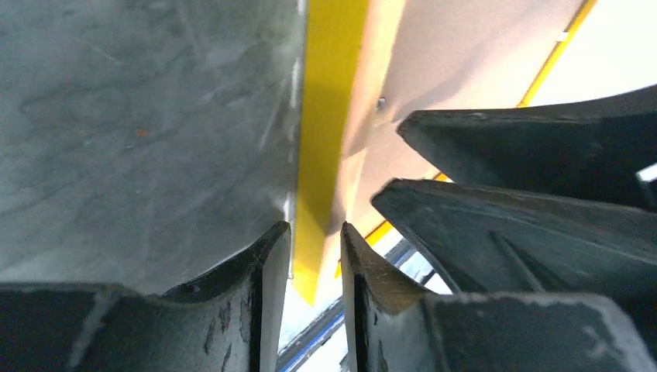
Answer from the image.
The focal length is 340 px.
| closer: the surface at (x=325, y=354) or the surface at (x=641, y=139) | The surface at (x=641, y=139) |
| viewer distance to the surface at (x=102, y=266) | 3.6 inches |
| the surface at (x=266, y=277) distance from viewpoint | 3.5 inches |
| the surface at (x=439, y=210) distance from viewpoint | 3.9 inches |
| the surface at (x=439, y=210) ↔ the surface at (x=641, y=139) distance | 3.1 inches |
